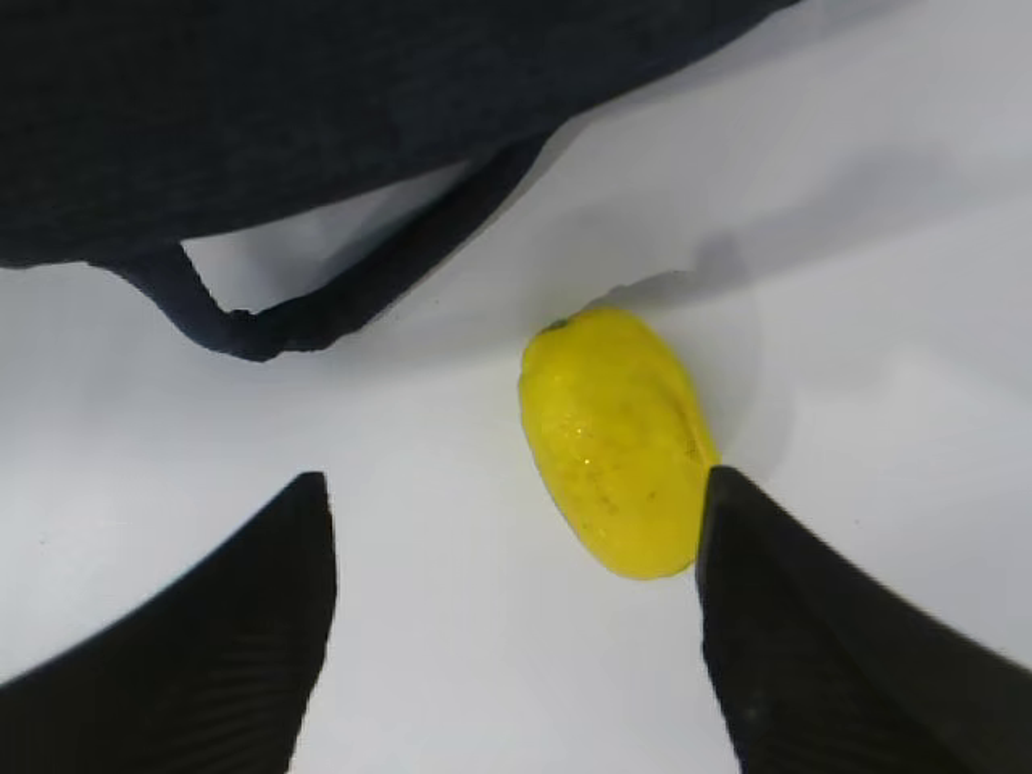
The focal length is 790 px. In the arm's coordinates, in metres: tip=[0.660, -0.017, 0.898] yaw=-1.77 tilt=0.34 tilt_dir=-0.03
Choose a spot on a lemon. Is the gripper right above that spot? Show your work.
Lemon: at (616, 444)
Where the gripper would land: (523, 430)
Offset right in the image ≈ 0.023 m
Offset up in the image ≈ -0.002 m
Image right, in the arm's axes = (cos(yaw), sin(yaw)) = (cos(-1.77), sin(-1.77)) = (-0.198, -0.980)
Image up, in the arm's axes = (-sin(yaw), cos(yaw)) = (0.980, -0.198)
Move = offset right × image right + offset up × image up = 0.023 × (-0.198, -0.980) + (-0.002) × (0.980, -0.198) = (-0.007, -0.022) m
New position = tip + move = (0.660, -0.017) + (-0.007, -0.022) = (0.653, -0.039) m
Length of the move = √((-0.007)² + (-0.022)²) = 0.023 m
Lined up (within 0.02 m)? 0.023 ≥ 0.02, so no
